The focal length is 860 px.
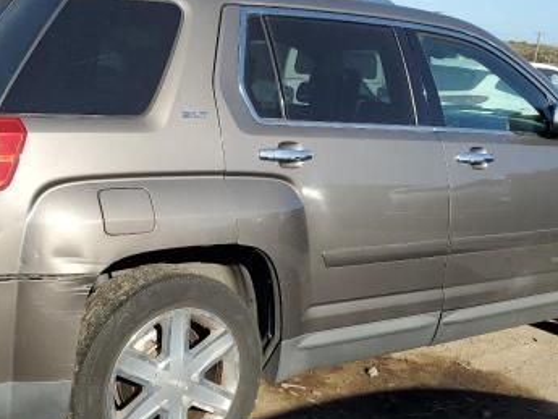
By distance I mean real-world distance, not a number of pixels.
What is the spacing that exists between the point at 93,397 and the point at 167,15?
4.68 ft

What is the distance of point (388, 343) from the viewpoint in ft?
12.9

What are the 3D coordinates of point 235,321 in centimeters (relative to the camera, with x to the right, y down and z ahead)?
(-17, 43, 330)

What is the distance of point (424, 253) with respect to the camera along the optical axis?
153 inches

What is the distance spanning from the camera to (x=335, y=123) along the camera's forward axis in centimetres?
365

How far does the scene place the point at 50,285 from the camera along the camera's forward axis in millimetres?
2788

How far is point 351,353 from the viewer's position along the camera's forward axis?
12.5ft

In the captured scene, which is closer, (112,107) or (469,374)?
(112,107)

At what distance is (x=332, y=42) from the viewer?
12.4 ft

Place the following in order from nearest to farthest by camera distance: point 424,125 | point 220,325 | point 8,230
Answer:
point 8,230 → point 220,325 → point 424,125

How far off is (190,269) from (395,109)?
1249 mm

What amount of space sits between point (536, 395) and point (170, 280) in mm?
2275

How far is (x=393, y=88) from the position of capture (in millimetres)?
3936

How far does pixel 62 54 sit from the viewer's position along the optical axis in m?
2.93

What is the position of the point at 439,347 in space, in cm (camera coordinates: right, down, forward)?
(92, 79, 504)

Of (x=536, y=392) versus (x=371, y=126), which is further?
(x=536, y=392)

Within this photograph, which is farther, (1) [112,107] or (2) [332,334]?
(2) [332,334]

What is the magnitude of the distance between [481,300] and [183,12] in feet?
6.71

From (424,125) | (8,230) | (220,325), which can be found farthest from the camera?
(424,125)

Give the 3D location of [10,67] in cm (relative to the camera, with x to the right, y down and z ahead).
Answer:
(-89, -47, 283)

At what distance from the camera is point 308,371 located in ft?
13.2

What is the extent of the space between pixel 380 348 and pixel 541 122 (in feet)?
4.91

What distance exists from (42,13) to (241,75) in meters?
0.80
